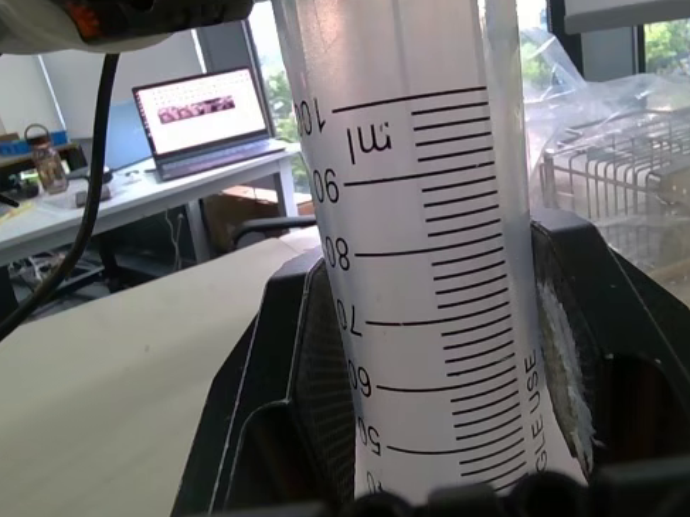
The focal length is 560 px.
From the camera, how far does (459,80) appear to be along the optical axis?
7.2 cm

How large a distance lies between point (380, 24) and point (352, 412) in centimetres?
5.6

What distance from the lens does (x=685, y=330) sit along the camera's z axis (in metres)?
0.06

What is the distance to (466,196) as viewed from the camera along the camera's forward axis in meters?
0.07

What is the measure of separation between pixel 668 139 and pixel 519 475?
0.30m

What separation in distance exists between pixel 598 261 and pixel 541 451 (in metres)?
0.03

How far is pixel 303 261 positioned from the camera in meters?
0.09

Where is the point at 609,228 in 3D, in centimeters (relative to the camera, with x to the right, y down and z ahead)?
(15.4, -1.7, 31.5)

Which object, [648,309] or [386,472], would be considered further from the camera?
[386,472]

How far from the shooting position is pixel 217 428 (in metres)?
0.07

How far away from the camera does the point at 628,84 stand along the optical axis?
0.40m

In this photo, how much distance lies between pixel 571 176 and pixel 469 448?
0.31 m

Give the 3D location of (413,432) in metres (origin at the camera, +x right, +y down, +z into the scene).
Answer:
(0.010, 0.026, 0.085)

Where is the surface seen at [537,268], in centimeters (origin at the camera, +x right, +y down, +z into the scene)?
(2.9, 0.1, 8.3)

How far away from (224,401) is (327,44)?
0.05 metres

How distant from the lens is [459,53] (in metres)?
0.07

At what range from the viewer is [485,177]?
0.244ft

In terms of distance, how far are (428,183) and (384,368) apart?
0.03 meters

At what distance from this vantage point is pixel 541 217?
0.09 m
